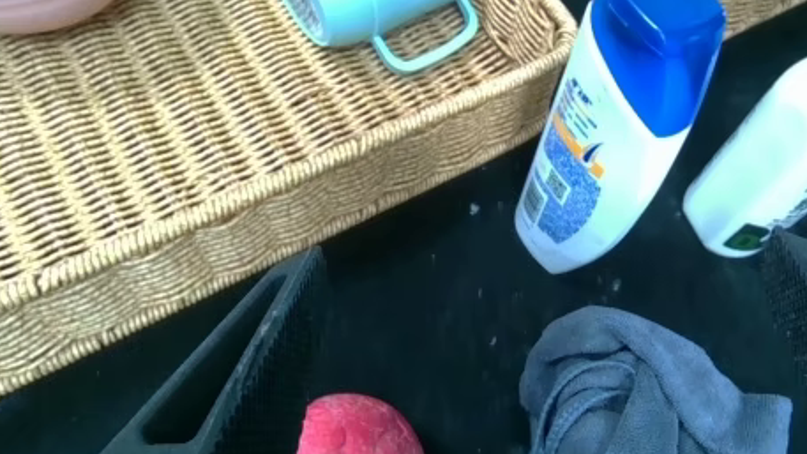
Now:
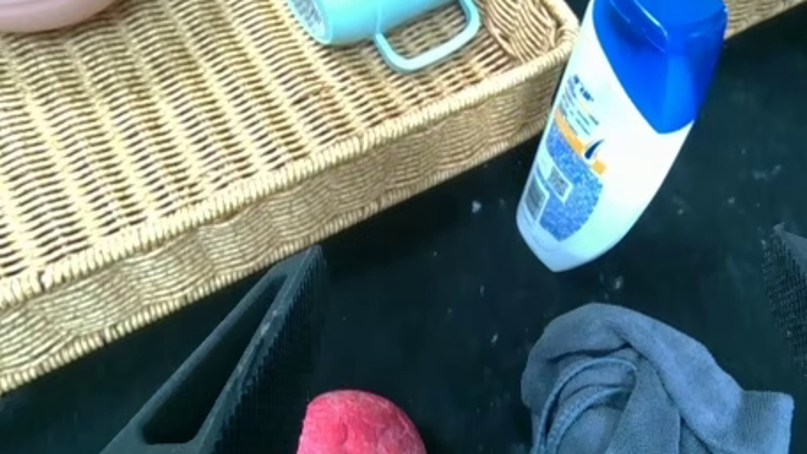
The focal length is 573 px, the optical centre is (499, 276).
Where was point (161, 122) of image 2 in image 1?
[158, 124]
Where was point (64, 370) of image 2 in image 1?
[61, 372]
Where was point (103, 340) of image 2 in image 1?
[100, 343]
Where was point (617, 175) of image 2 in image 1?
[614, 179]
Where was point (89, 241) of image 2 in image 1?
[85, 244]
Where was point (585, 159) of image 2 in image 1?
[583, 162]
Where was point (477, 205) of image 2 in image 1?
[475, 208]
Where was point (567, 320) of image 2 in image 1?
[565, 323]
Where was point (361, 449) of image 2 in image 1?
[359, 453]
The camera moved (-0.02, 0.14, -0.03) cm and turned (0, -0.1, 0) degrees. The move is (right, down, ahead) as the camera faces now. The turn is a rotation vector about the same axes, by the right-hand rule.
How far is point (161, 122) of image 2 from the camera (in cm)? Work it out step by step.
Match in image 1: (158, 124)
Lens distortion: small
Without the rotation = (158, 124) rotated by (0, 0.1, 0) degrees = (159, 124)
Shift in x = 159 - 161 = -2 px, too small to triangulate
Depth by eye ~ 30.6 cm
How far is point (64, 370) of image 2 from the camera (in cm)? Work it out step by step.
Match in image 1: (61, 372)
Lens distortion: small
Without the rotation = (61, 372) rotated by (0, 0.1, 0) degrees = (63, 372)
Shift in y = 372 - 370 = 2 px, too small to triangulate
Depth by eye ~ 25.9 cm
